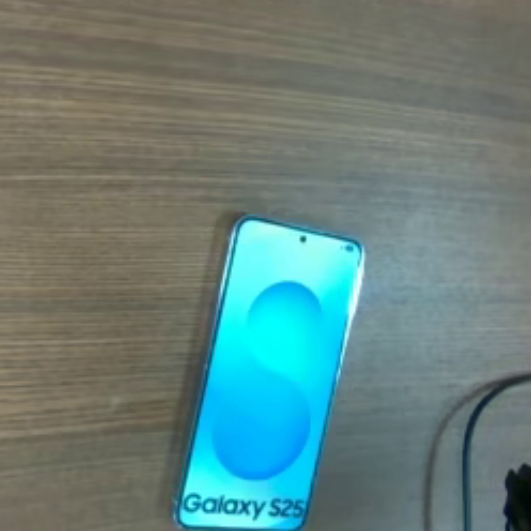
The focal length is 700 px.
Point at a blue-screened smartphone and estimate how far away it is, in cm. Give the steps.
Pixel: (292, 275)
Edge pixels: (239, 530), (303, 228)
Apparent span = √((303 − 239)² + (530 − 228)²) = 309 px
True span ≈ 14.5 cm
Depth = focal length × true span / apparent span = 700 × 14.5 / 309 = 32.8 cm
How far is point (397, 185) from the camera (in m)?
0.353
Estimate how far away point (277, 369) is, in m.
0.326
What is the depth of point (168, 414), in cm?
31.6
